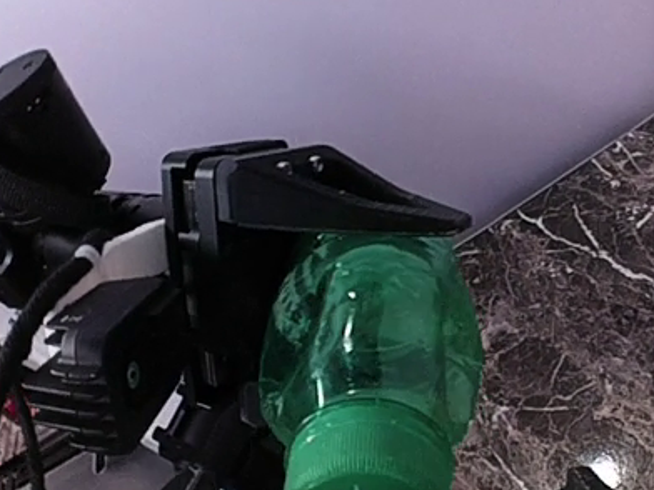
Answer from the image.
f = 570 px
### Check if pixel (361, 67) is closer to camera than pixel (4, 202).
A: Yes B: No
B

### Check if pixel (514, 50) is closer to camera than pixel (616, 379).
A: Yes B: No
B

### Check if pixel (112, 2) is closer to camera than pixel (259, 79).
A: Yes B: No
A

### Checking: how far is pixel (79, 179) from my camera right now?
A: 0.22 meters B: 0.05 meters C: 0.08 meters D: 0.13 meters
A

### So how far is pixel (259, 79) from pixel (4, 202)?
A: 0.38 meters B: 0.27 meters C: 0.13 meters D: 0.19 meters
A

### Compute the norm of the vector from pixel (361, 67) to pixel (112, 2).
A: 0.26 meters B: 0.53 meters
A

